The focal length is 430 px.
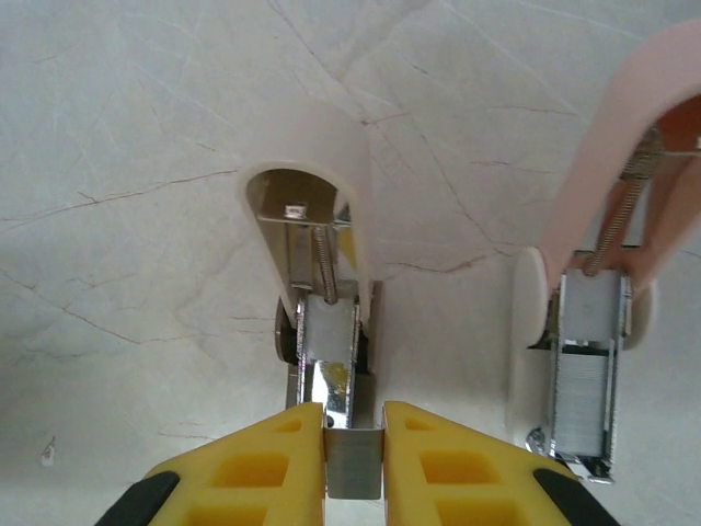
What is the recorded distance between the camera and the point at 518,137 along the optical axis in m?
0.128

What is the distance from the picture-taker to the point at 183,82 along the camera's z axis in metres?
0.143

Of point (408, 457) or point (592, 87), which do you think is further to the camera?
point (592, 87)

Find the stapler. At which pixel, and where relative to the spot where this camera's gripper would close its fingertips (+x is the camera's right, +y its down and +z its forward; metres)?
(323, 329), offset (-0.007, -0.018, 0.022)

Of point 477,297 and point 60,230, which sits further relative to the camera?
point 60,230

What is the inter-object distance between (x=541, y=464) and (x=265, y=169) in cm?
6.2

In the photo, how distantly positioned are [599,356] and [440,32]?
10.3cm

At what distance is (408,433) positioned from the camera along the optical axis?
0.244 feet

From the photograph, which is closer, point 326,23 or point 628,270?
point 628,270

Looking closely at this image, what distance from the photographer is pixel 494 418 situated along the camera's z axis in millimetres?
130

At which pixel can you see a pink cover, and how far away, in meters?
(630, 96), 0.070 meters

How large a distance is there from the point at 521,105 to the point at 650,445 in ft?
0.349

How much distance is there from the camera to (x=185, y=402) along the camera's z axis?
0.476 ft

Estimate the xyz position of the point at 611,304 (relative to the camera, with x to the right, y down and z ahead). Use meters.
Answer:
(0.066, 0.010, 0.105)

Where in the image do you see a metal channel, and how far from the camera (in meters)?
(581, 384), 0.108 meters

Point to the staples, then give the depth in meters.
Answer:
(354, 471), 0.093 meters

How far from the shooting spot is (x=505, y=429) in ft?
0.426

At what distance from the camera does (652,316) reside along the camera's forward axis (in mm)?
100

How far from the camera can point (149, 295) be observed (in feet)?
0.479

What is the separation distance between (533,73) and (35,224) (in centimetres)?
17.4

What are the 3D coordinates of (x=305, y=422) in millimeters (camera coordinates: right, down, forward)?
(-8, 29, 80)
